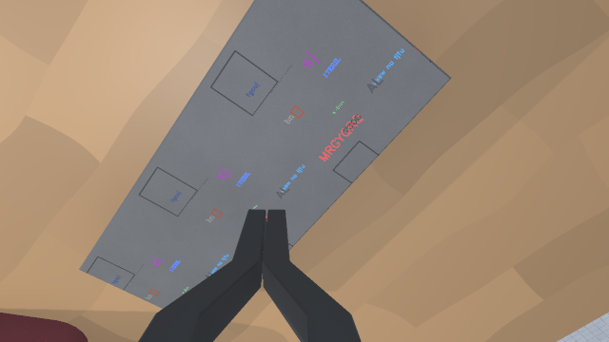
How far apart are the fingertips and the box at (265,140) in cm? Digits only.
5.5
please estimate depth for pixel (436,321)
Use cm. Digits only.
29.4
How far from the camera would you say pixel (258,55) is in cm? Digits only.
16.7
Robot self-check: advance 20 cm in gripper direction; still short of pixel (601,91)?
no
